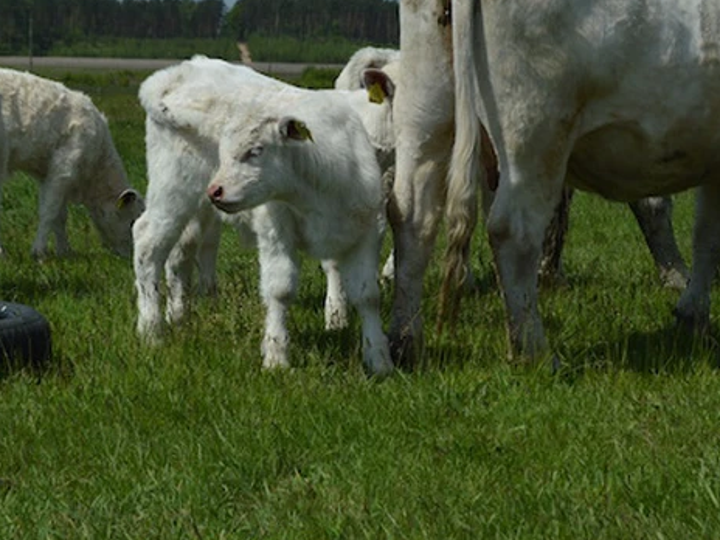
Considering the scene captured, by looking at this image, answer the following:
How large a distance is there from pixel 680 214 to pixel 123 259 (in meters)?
7.12

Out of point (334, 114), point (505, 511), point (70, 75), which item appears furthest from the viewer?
point (70, 75)

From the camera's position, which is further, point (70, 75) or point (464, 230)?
point (70, 75)

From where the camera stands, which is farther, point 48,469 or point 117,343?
point 117,343

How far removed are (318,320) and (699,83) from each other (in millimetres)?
3197

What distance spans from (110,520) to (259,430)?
1195mm

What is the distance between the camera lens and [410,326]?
25.5ft

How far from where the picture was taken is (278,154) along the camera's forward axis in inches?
280

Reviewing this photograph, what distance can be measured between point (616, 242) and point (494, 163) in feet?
17.0

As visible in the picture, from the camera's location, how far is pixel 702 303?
906 cm

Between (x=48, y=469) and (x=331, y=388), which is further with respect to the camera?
(x=331, y=388)

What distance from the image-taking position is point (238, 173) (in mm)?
6965

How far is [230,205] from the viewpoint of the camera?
274 inches

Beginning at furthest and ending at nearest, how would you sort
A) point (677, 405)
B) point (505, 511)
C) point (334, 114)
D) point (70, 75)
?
point (70, 75), point (334, 114), point (677, 405), point (505, 511)

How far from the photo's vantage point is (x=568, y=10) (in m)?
7.29

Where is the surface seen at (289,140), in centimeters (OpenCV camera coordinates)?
(-39, -71, 719)

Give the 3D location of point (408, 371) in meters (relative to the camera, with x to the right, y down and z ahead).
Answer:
(0.28, 0.58, 7.57)

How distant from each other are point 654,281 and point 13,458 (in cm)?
668

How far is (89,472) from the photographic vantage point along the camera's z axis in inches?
223

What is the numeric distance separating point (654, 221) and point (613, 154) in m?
3.31

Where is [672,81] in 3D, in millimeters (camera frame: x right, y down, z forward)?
(1839, -1108, 7620)

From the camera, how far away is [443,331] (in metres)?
8.34

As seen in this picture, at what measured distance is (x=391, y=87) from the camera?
8.73m
